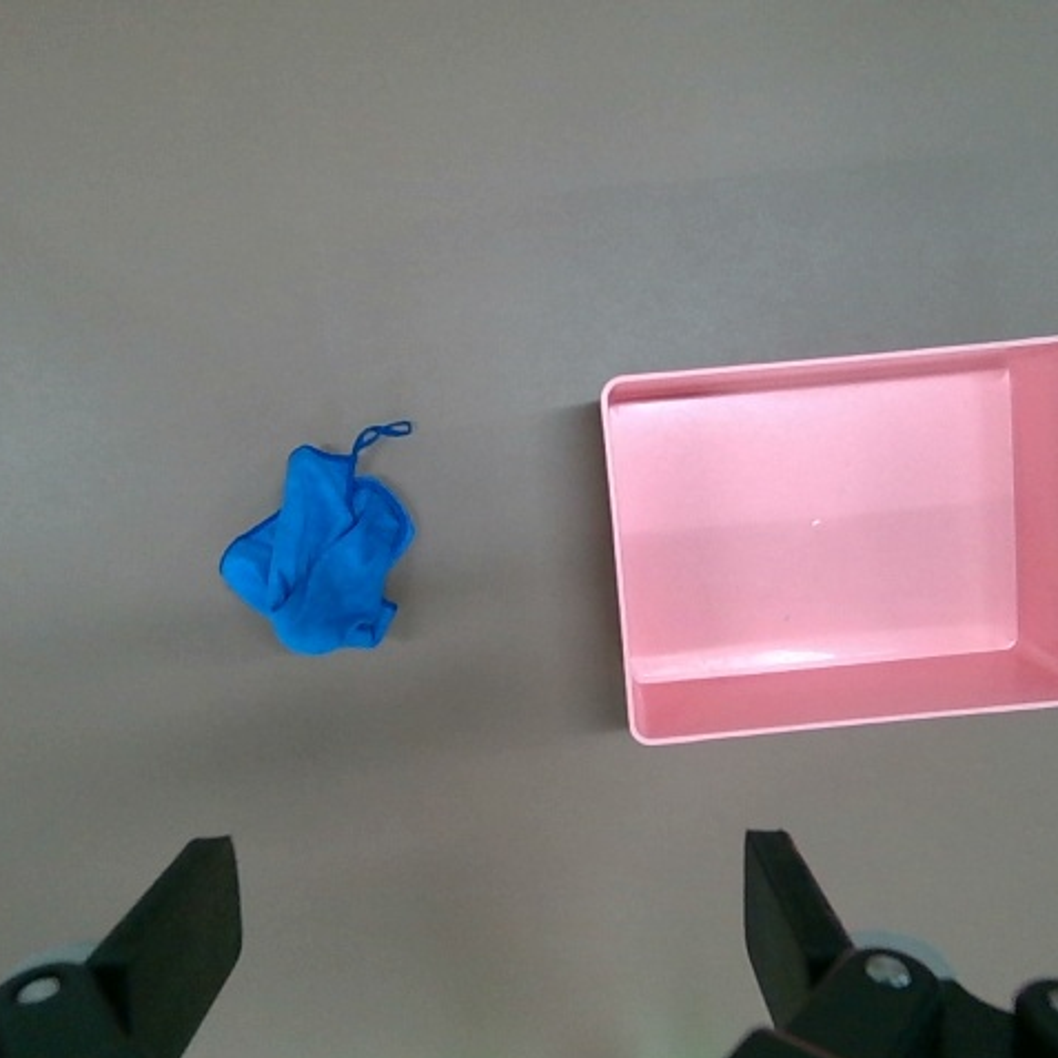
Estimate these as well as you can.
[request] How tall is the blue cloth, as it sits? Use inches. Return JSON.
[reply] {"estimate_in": 1.3}
